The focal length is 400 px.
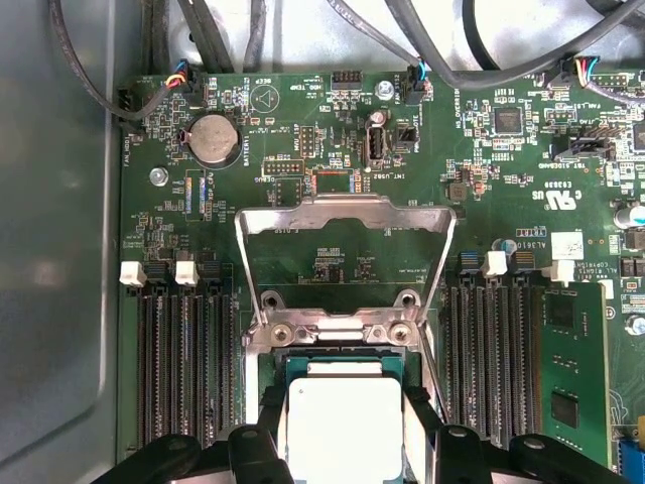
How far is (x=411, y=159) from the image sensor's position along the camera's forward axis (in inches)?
6.54

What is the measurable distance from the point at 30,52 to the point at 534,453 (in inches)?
7.13

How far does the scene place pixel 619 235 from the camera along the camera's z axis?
0.537ft

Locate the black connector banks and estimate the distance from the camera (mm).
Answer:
[185,374], 159 mm

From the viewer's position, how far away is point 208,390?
0.159 m

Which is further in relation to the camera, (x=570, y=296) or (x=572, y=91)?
(x=572, y=91)

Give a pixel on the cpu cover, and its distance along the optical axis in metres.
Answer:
[342, 208], 0.158 metres

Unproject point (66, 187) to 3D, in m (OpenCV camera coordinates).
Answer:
(-0.087, -0.020, 0.136)

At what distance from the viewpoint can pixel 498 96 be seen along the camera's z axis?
16.8 cm

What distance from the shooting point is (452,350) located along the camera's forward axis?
159 millimetres

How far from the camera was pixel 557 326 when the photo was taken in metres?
0.145

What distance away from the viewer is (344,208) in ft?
0.518

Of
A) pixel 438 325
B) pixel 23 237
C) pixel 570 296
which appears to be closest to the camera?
pixel 23 237

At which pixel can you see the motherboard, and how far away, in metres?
(332, 131), 0.167 metres

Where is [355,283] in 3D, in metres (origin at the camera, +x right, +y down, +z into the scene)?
(0.014, 0.015, 0.163)

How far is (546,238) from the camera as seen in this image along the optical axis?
164 millimetres

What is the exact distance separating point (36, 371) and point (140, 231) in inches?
2.51

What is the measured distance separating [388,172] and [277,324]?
0.250ft

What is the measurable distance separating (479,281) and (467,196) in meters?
0.036

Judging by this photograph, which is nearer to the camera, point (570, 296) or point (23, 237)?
point (23, 237)
